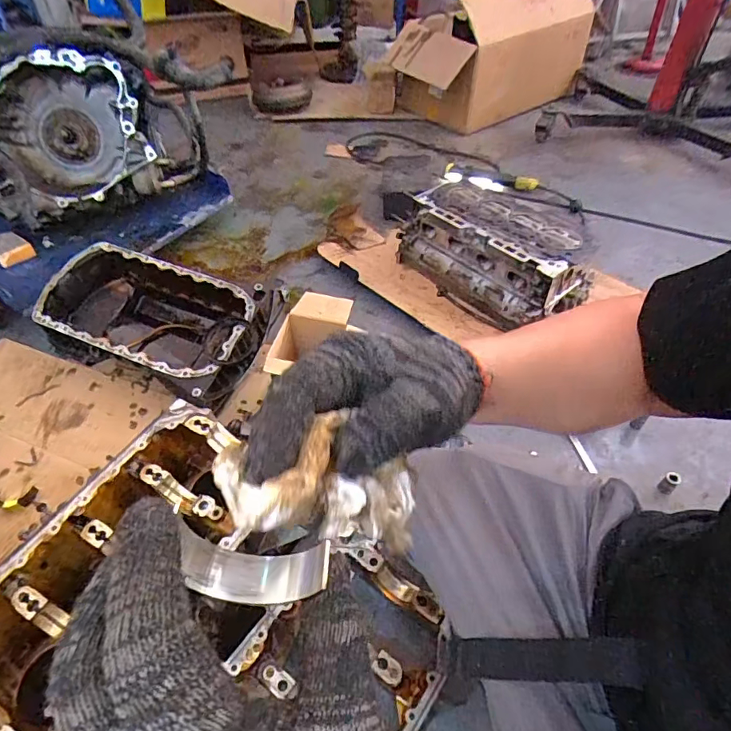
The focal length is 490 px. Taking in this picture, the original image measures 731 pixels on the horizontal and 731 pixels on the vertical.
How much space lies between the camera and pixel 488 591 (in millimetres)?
497

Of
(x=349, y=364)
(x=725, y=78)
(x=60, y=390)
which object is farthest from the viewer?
(x=725, y=78)

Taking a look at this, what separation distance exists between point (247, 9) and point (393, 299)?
1.653m

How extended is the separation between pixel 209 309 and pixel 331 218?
55.1 centimetres

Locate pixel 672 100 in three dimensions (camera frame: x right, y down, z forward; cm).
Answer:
(123.7, -107.0, 196.7)

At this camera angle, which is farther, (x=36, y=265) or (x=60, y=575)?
(x=36, y=265)

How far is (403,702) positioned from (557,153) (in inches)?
76.44

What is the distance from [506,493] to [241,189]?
4.886 ft

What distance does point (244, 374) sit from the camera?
41.54 inches

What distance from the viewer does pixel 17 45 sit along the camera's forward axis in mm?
1235

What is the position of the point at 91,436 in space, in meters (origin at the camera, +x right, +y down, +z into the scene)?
(-0.553, 0.143, 0.984)

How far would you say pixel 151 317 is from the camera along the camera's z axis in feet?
3.953

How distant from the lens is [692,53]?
6.113 feet

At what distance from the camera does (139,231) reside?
139.8 cm

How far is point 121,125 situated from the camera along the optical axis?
4.162 feet

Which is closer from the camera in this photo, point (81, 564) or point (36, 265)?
point (81, 564)

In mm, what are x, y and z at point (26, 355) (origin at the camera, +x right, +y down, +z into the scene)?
(-771, -23, 1110)

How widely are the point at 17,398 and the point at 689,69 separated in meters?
2.525

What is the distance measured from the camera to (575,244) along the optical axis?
1149 millimetres

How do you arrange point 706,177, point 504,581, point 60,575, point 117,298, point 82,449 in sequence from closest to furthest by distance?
1. point 504,581
2. point 60,575
3. point 82,449
4. point 117,298
5. point 706,177

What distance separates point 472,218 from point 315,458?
1.144 meters

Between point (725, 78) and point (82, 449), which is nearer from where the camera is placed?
point (82, 449)

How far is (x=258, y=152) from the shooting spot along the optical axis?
1930 mm
